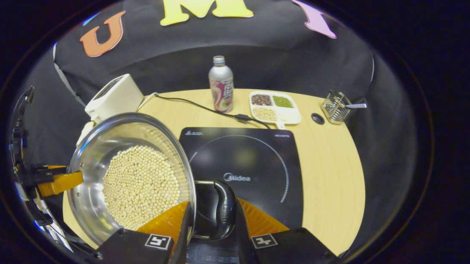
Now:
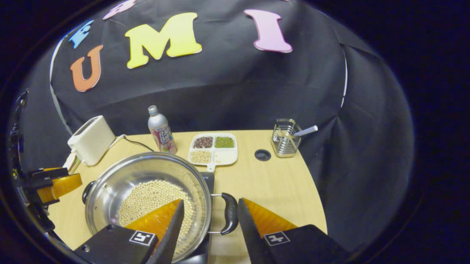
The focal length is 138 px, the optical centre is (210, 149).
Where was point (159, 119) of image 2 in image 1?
[225, 71]
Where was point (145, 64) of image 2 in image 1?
[185, 21]
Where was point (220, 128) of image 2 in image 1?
[265, 89]
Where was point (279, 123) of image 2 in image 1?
[329, 93]
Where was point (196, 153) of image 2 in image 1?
[259, 110]
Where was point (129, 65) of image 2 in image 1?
[163, 22]
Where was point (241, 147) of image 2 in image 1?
[299, 108]
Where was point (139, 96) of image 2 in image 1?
[175, 51]
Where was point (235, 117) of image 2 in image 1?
[281, 80]
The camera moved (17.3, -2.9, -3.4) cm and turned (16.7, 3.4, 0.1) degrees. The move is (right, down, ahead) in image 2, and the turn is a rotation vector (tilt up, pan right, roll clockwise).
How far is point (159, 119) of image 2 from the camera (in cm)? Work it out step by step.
Same point in image 1: (225, 71)
Lens distortion: too large to triangulate
Estimated depth ≈ 38.9 cm
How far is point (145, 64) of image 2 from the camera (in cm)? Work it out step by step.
Same point in image 1: (185, 21)
Lens distortion: too large to triangulate
Estimated depth ≈ 44.0 cm
